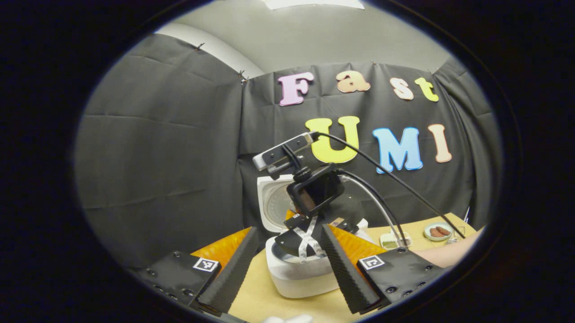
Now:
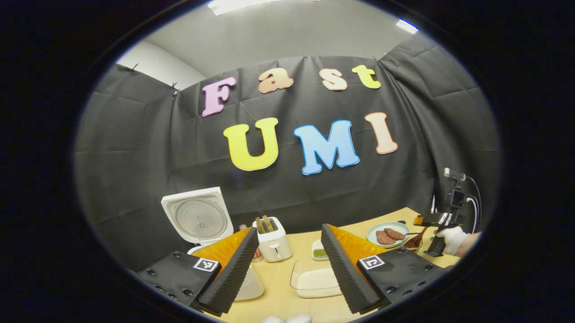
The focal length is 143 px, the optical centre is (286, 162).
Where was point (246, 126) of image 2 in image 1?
[329, 121]
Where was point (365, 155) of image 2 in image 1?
[426, 162]
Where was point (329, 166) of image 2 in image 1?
[399, 167]
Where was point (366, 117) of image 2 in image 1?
[429, 127]
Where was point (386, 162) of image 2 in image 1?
[442, 170]
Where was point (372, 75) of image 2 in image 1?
[431, 88]
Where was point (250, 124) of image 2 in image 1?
[333, 120]
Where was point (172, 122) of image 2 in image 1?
[243, 107]
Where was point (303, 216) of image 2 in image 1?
[369, 213]
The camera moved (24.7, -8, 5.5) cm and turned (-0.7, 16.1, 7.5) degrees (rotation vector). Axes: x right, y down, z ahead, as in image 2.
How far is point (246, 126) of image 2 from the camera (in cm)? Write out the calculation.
Match in image 1: (329, 121)
Lens distortion: too large to triangulate
Depth ~ 88.0 cm
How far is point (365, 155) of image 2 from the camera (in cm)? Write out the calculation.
Match in image 1: (426, 162)
Lens distortion: too large to triangulate
Depth ~ 83.0 cm
